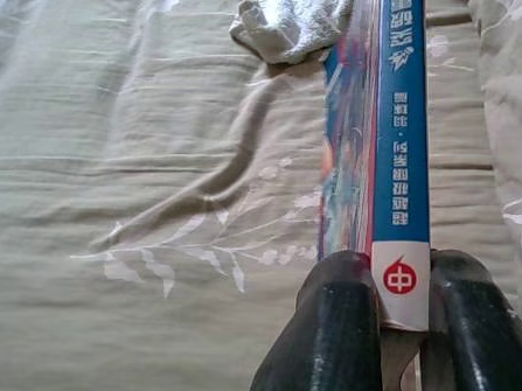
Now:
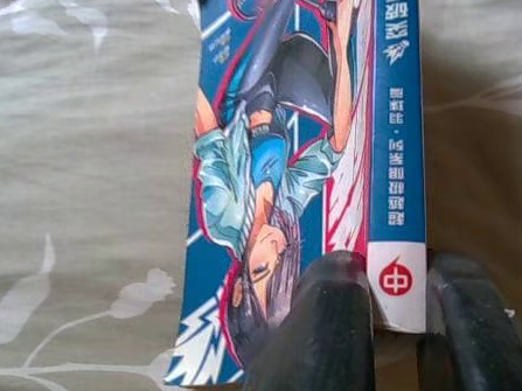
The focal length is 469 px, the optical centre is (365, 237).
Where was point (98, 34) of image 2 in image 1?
[165, 284]
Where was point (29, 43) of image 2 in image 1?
[114, 284]
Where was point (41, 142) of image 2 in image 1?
[117, 368]
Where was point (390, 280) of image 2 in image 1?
moved
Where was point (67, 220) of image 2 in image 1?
out of view
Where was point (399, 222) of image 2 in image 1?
moved
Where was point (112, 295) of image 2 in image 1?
out of view
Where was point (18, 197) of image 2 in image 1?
out of view
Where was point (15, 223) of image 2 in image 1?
out of view
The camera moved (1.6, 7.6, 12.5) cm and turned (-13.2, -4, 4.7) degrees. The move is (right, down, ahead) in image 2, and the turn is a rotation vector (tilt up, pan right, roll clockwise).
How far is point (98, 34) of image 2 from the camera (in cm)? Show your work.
Match in image 1: (165, 284)
Lens distortion: small
Without the rotation = (165, 284) rotated by (13.2, 4, -4.7) degrees = (203, 190)
Disparity in y = 190 - 34 = 156 px
Pixels from centre = 190 - 237 = -47 px
Depth = (focal length * move down - pixels from centre * move ahead) / disparity = (469 * 7.6 - (-47) * 12.5) / 156 = (3564.4 - (-587.5)) / 156 = 4151.9 / 156 = 26.6 cm
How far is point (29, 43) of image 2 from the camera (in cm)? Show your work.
Match in image 1: (114, 284)
Lens distortion: small
Without the rotation = (114, 284) rotated by (13.2, 4, -4.7) degrees = (155, 194)
Disparity in y = 194 - 43 = 151 px
Pixels from centre = 194 - 237 = -43 px
Depth = (focal length * move down - pixels from centre * move ahead) / disparity = (469 * 7.6 - (-43) * 12.5) / 151 = (3564.4 - (-537.5)) / 151 = 4101.9 / 151 = 27.2 cm
